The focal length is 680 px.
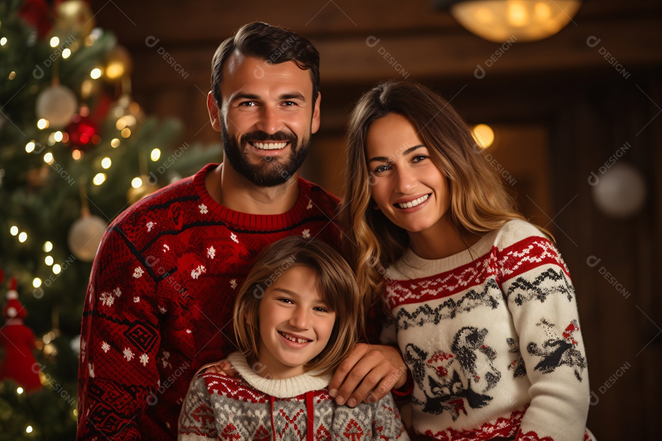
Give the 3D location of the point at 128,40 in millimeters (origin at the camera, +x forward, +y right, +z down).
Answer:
(4129, -1229, -1095)

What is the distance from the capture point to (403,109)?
6.08ft

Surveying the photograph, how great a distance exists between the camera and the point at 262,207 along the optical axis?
204 centimetres

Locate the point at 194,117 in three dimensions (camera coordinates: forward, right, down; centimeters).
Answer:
(419, -84, -63)

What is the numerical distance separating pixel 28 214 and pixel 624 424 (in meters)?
4.17

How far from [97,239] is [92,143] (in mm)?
565

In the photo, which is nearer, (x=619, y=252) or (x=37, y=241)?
(x=37, y=241)

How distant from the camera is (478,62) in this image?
13.3 ft

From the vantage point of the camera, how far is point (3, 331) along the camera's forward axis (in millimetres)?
2404

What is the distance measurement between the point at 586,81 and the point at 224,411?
385cm

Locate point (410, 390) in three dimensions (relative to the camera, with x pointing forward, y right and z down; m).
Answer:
(1.91, 0.22, 0.48)

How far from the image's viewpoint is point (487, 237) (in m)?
1.80

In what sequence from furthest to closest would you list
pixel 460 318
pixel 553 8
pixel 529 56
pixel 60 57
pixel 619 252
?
1. pixel 619 252
2. pixel 529 56
3. pixel 60 57
4. pixel 553 8
5. pixel 460 318

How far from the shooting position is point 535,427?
1608 mm

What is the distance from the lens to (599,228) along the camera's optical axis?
16.3 ft

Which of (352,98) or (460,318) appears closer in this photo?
(460,318)

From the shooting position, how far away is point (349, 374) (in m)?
1.79

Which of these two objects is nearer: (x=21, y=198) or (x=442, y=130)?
(x=442, y=130)

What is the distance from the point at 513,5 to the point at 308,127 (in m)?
0.88

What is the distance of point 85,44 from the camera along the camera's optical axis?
293 cm

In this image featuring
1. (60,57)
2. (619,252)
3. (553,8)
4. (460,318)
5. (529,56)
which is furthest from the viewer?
(619,252)

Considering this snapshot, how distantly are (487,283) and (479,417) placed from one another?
0.34 meters

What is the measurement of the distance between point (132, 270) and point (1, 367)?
988 mm
